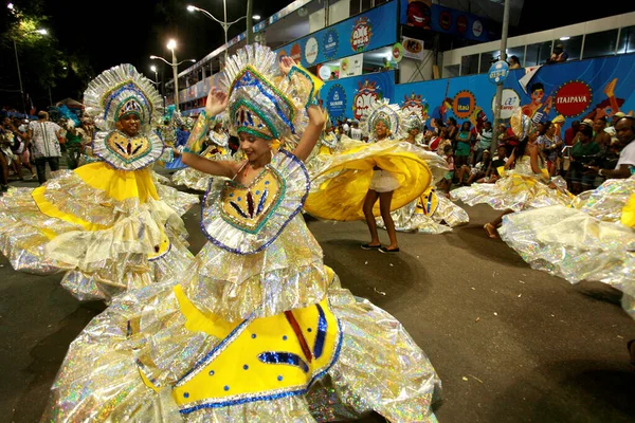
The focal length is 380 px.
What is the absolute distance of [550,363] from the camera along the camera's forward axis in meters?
2.78

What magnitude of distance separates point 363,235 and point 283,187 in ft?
14.0

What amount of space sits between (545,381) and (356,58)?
18.0 m

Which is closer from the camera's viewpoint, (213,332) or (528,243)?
(213,332)

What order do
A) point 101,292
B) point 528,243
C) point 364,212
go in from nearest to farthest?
point 528,243 → point 101,292 → point 364,212

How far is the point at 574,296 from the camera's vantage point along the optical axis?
12.6 feet

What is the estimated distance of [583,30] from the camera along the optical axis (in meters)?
11.8

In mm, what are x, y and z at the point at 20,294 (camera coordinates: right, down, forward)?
(-3064, 857, 3926)

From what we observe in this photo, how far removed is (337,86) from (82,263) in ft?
57.9

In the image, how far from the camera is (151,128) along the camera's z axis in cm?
373

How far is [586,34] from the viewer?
11781 millimetres

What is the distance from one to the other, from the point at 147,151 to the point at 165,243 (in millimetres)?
872

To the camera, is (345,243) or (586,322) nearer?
(586,322)

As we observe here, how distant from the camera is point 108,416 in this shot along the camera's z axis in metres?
1.76

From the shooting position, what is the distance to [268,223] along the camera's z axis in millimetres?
1856

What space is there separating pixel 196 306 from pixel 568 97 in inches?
432

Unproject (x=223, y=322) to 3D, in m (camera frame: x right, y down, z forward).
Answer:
(-0.45, 0.54, 1.84)

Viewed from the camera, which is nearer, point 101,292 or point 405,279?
point 101,292

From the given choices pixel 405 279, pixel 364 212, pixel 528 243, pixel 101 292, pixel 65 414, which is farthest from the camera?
pixel 364 212

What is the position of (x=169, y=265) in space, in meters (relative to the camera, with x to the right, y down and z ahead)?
(-1.35, 0.50, 3.48)

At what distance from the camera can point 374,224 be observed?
17.3ft

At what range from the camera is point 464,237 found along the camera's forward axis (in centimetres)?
598

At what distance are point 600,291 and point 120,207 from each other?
4790 millimetres
